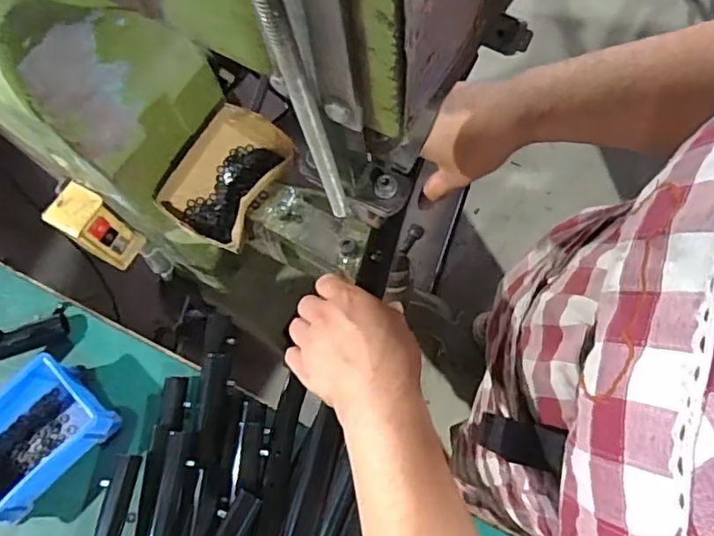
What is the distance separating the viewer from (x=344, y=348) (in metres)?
0.384

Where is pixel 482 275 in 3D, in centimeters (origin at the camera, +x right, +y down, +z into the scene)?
(35.3, 2.3, 157.6)

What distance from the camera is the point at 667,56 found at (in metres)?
0.370

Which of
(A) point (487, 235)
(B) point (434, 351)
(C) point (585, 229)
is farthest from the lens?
(A) point (487, 235)

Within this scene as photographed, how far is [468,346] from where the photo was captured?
1380 mm

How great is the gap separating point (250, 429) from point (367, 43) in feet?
1.459

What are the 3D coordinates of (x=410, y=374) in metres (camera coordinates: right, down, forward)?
(0.035, 0.069, 0.368)

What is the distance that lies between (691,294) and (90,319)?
0.615 m

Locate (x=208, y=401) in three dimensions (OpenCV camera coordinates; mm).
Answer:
(-146, 133, 583)

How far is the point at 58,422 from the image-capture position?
0.628 meters

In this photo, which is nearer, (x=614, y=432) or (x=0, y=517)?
(x=614, y=432)

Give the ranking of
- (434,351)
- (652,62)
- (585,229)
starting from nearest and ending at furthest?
(652,62) < (585,229) < (434,351)

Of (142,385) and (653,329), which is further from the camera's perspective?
(142,385)

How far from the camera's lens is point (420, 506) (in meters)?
0.313

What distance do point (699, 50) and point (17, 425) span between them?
2.328ft

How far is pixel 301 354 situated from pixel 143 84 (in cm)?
29.0

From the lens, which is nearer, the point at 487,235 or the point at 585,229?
the point at 585,229

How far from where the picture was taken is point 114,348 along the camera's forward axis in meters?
0.647

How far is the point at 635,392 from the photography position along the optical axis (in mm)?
233

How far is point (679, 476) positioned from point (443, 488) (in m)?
0.147

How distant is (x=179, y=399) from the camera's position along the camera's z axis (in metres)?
0.601

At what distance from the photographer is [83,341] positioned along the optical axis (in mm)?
649

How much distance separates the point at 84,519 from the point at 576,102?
59.6cm
